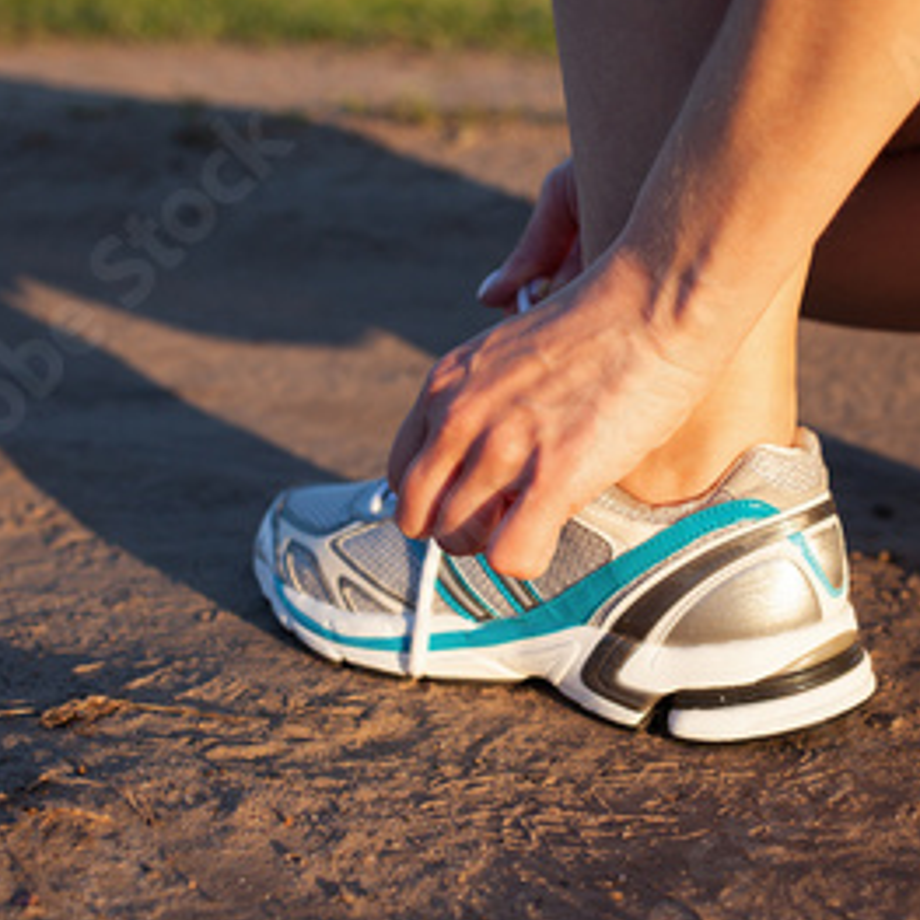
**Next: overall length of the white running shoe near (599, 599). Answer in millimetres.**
Estimated 254 mm.

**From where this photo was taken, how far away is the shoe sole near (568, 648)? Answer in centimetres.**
99.3 cm from the camera.

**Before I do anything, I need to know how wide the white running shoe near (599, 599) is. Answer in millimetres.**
It's about 93 mm across.

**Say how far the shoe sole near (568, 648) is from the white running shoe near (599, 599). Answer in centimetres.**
It's about 2.9 cm.

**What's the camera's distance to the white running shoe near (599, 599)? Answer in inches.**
The white running shoe near (599, 599) sits about 38.6 in away.

